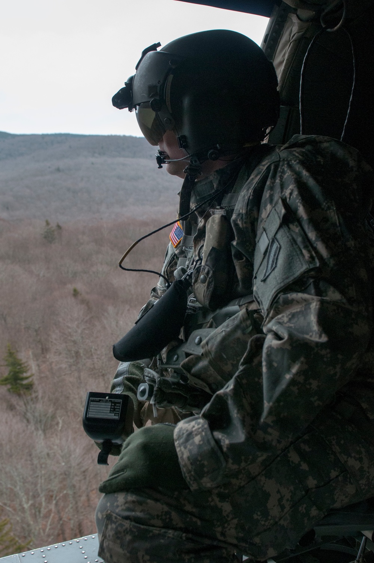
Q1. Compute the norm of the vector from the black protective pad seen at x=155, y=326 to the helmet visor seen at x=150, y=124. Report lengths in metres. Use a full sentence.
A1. The distance from the black protective pad seen at x=155, y=326 to the helmet visor seen at x=150, y=124 is 0.42 metres.

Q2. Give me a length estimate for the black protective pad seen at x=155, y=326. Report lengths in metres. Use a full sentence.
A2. Tip to tip, the black protective pad seen at x=155, y=326 measures about 0.21 metres.

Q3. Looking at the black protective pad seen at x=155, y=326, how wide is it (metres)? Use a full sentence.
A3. In reality, the black protective pad seen at x=155, y=326 is 0.08 metres wide.

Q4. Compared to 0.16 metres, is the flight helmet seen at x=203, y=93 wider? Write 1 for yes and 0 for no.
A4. 1

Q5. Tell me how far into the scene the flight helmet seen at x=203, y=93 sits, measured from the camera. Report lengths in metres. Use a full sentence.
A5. The z-distance from the camera to the flight helmet seen at x=203, y=93 is 1.34 metres.

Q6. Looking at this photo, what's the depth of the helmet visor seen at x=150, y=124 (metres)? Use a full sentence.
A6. The helmet visor seen at x=150, y=124 has a depth from the camera of 1.42 metres.

